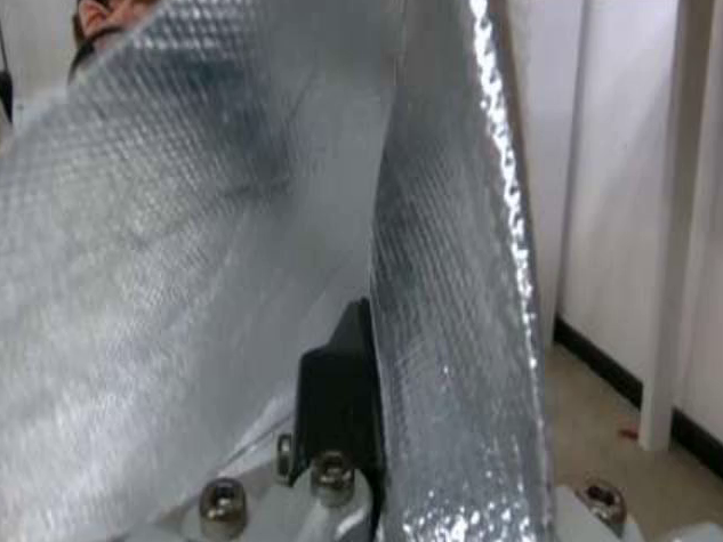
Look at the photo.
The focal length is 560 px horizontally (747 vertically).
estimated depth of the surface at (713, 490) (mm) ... 1018
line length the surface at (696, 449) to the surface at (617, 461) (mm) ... 154
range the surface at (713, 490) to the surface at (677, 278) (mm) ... 293
